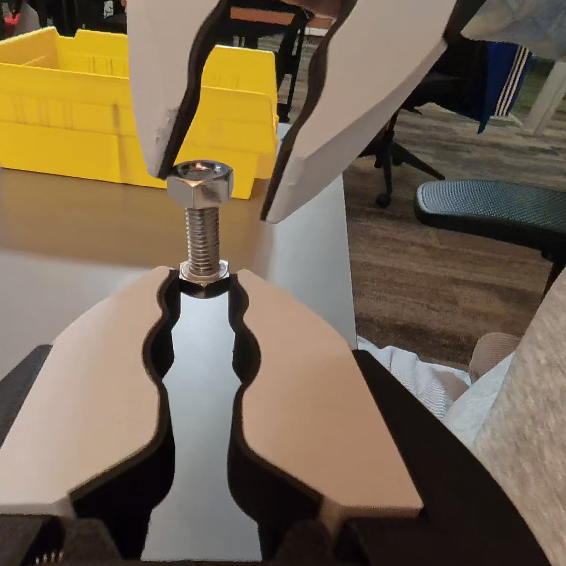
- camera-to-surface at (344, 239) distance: 40.7 centimeters
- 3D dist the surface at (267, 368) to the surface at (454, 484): 3.7 centimeters
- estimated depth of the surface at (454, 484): 7.1 centimeters
